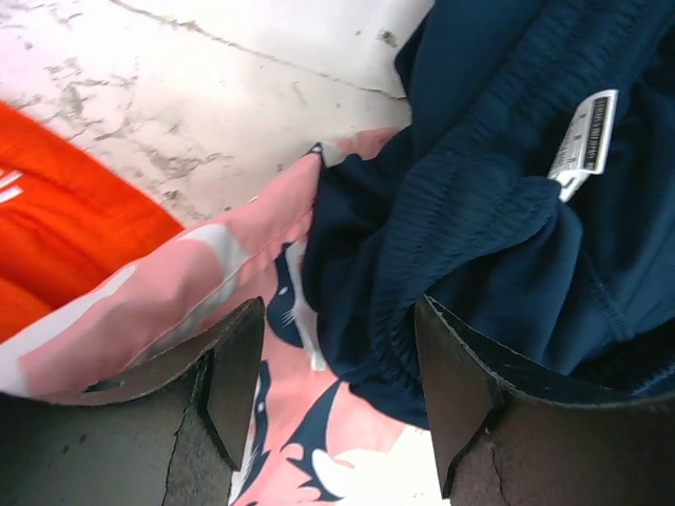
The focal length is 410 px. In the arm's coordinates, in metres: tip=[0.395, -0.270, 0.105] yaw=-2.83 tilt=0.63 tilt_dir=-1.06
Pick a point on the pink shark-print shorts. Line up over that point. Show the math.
Pink shark-print shorts: at (159, 306)
Spot straight below the gripper: (346, 287)
Offset right in the image ≈ -0.041 m
Offset up in the image ≈ 0.016 m, ignoring height (the point only appears below the landing spot because of the viewpoint)
Image right, in the arm's axes = (cos(yaw), sin(yaw)) = (cos(-2.83), sin(-2.83)) = (-0.952, -0.307)
Image up, in the arm's axes = (-sin(yaw), cos(yaw)) = (0.307, -0.952)
Move = offset right × image right + offset up × image up = -0.041 × (-0.952, -0.307) + 0.016 × (0.307, -0.952) = (0.044, -0.003) m
New position = tip + move = (0.395, -0.270) + (0.044, -0.003) = (0.439, -0.273) m
Distance to move = √(0.044² + (-0.003)²) = 0.044 m
Already lined up (within 0.02 m)? 0.044 ≥ 0.02, so no
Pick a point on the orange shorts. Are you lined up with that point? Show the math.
Orange shorts: at (63, 233)
Spot straight below the gripper: (346, 287)
Offset right in the image ≈ -0.166 m
Offset up in the image ≈ 0.010 m
Image right, in the arm's axes = (cos(yaw), sin(yaw)) = (cos(-2.83), sin(-2.83)) = (-0.952, -0.307)
Image up, in the arm's axes = (-sin(yaw), cos(yaw)) = (0.307, -0.952)
Move = offset right × image right + offset up × image up = -0.166 × (-0.952, -0.307) + 0.010 × (0.307, -0.952) = (0.161, 0.041) m
New position = tip + move = (0.395, -0.270) + (0.161, 0.041) = (0.556, -0.229) m
Distance to move = √(0.161² + 0.041²) = 0.166 m
Lined up (within 0.02 m)? 0.166 ≥ 0.02, so no
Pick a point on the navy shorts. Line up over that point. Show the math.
Navy shorts: at (496, 242)
Spot straight below the gripper: (346, 287)
Offset right in the image ≈ 0.055 m
Offset up in the image ≈ 0.023 m
Image right, in the arm's axes = (cos(yaw), sin(yaw)) = (cos(-2.83), sin(-2.83)) = (-0.952, -0.307)
Image up, in the arm's axes = (-sin(yaw), cos(yaw)) = (0.307, -0.952)
Move = offset right × image right + offset up × image up = 0.055 × (-0.952, -0.307) + 0.023 × (0.307, -0.952) = (-0.045, -0.039) m
New position = tip + move = (0.395, -0.270) + (-0.045, -0.039) = (0.350, -0.309) m
Distance to move = √((-0.045)² + (-0.039)²) = 0.060 m
Already lined up (within 0.02 m)? 0.060 ≥ 0.02, so no
